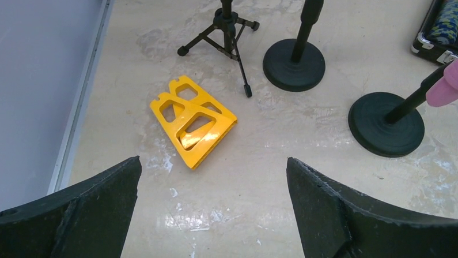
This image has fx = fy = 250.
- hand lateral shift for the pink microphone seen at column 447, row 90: 21.3 cm to the right
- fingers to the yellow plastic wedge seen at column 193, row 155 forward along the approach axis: 11.9 cm
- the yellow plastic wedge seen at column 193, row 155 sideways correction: 4.0 cm to the left
